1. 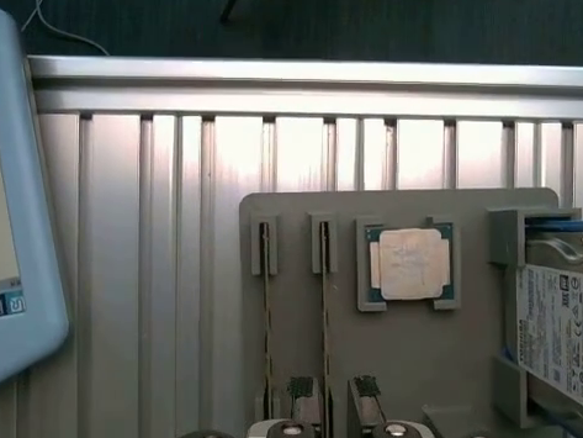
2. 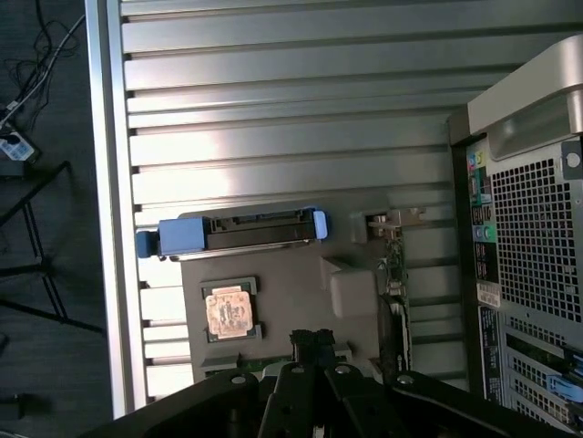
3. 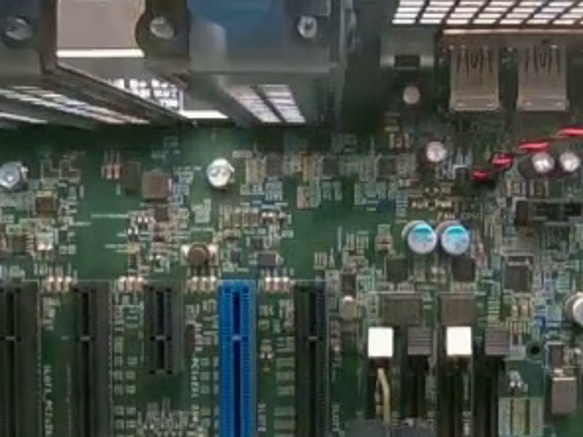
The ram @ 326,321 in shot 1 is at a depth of 289mm.
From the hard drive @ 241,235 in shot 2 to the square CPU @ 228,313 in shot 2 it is 156mm.
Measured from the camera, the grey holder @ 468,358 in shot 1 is 309mm away.
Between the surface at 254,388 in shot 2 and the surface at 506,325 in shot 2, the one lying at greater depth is the surface at 506,325 in shot 2.
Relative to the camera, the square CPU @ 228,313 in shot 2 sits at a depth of 347mm.
